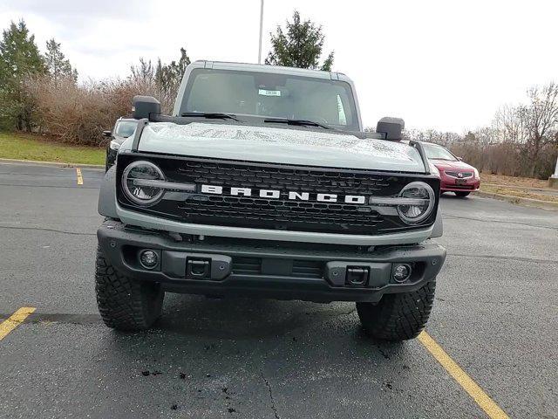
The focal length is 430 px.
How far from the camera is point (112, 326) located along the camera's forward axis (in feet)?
9.62

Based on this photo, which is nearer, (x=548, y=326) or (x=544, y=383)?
(x=544, y=383)

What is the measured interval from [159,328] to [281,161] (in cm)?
166

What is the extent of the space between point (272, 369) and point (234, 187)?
121cm

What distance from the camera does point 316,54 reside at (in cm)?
1578

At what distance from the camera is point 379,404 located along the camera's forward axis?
243cm

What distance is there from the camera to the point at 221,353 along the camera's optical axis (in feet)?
9.45

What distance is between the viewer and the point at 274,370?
272 cm

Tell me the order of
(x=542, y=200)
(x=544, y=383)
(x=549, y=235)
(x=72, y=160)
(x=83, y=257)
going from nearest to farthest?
(x=544, y=383)
(x=83, y=257)
(x=549, y=235)
(x=542, y=200)
(x=72, y=160)

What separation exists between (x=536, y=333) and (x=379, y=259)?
6.85 feet

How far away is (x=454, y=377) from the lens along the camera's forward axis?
9.08ft

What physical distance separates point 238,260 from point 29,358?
1518 millimetres

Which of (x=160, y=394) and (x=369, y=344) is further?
(x=369, y=344)

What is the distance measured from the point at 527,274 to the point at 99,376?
4919 millimetres

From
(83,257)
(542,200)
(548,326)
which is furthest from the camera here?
(542,200)

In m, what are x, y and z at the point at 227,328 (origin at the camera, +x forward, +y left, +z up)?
(3.23, 0.39, -0.89)

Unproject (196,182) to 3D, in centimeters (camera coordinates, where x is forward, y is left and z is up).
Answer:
(235, 45, 14)

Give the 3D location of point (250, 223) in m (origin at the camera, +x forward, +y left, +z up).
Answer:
(2.38, 0.16, -0.07)

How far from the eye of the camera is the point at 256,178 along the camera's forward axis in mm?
2350

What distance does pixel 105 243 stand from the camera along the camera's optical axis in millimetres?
2342

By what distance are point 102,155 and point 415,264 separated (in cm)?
1867

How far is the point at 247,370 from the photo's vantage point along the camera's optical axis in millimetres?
2689

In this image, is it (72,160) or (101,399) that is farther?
(72,160)
